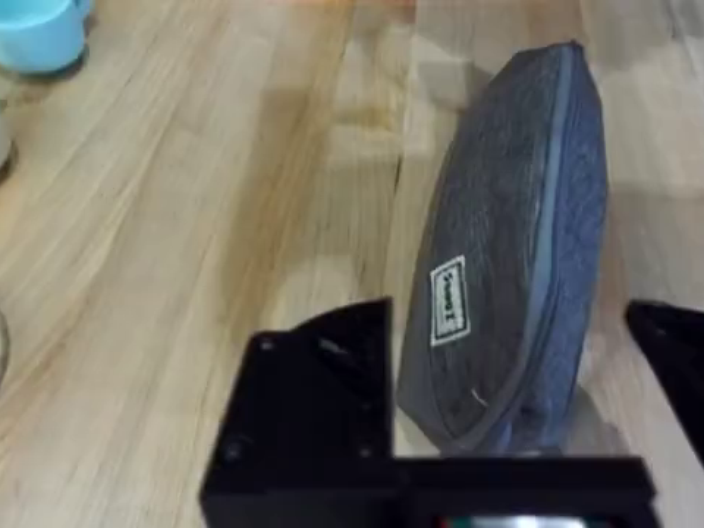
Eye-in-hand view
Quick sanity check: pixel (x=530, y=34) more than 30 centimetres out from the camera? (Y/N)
Y

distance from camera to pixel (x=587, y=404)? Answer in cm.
25.1 centimetres

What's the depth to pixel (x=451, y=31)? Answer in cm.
40.2 centimetres

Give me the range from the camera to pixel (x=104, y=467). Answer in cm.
22.0 centimetres

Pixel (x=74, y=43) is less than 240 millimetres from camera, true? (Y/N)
N

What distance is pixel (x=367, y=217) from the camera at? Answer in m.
0.299 metres

